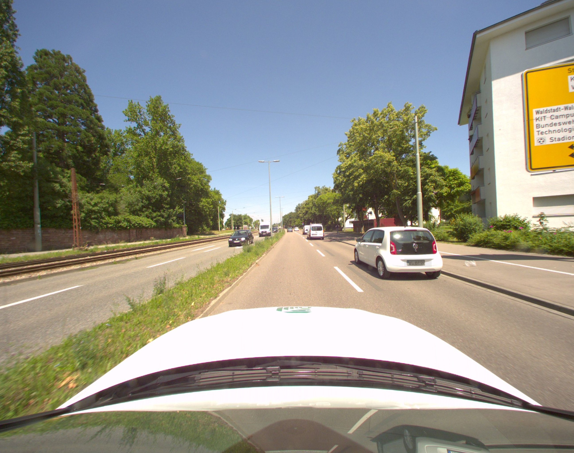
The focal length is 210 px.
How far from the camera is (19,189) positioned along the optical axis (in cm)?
1741

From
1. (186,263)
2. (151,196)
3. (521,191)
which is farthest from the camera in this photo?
(151,196)

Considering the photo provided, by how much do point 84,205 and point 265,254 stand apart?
24.2 metres

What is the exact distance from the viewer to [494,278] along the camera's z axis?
5.49 meters

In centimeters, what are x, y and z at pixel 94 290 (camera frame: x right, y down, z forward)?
(-548, 181, 600)

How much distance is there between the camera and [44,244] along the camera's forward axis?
19.8 m

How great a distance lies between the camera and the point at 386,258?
587 centimetres

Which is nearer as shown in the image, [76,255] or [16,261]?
[16,261]

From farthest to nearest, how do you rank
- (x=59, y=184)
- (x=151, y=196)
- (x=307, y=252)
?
(x=151, y=196)
(x=59, y=184)
(x=307, y=252)

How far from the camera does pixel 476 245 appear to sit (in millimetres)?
11505

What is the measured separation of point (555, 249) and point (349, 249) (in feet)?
28.3

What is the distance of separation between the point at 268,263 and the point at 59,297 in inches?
245

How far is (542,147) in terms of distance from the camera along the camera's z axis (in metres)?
6.24

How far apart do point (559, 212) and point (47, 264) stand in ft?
99.5

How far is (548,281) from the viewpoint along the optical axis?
198 inches

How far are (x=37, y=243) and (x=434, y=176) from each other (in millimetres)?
34215

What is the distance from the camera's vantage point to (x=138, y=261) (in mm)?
12503

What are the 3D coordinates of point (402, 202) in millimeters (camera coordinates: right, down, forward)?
(10050, -2023, 19327)

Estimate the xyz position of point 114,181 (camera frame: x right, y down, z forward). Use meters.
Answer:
(-31.92, -7.87, 38.78)

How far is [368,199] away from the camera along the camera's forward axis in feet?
86.8

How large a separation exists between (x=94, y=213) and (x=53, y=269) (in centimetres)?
1925

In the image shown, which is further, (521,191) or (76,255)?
(76,255)

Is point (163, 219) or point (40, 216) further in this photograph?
point (163, 219)
